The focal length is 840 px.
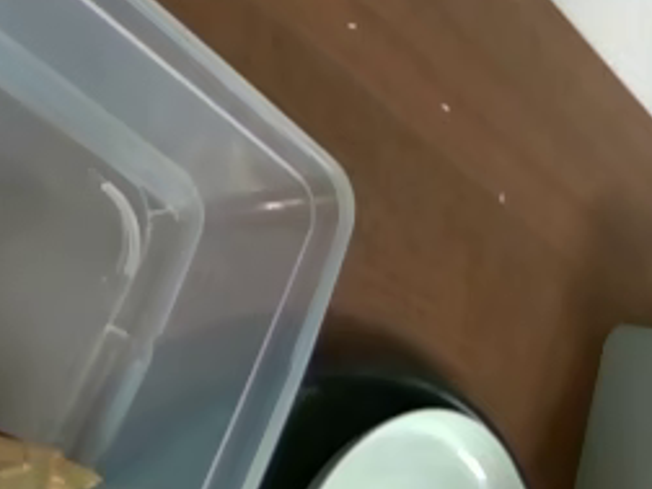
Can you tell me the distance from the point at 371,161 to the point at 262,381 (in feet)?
0.645

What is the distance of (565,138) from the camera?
564 mm

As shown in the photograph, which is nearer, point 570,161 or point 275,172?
point 275,172

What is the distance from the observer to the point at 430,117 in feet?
1.565

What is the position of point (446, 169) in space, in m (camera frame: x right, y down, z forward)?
(0.070, -0.043, 0.484)

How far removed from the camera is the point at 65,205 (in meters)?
0.334

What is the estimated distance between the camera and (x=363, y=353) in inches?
17.26

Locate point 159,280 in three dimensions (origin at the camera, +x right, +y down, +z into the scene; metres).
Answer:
(-0.069, 0.015, 0.352)

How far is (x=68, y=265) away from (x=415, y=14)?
24.6cm

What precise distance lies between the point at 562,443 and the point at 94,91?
1.271 feet

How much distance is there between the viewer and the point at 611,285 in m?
0.599

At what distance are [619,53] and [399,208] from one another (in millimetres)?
240

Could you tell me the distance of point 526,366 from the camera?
530 millimetres

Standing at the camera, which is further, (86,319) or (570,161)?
(570,161)

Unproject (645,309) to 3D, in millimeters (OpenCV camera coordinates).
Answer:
(243, 49, 629)

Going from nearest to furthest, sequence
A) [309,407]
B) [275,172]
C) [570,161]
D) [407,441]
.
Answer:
[275,172] → [309,407] → [407,441] → [570,161]

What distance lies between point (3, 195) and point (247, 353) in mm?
112

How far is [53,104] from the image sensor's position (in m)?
0.328

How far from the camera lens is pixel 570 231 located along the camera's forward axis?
1.857 feet

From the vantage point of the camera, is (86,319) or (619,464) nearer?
(86,319)

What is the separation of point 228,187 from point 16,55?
91mm

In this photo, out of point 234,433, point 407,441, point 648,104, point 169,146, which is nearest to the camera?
point 234,433

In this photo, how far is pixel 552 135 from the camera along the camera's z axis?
55.5 centimetres
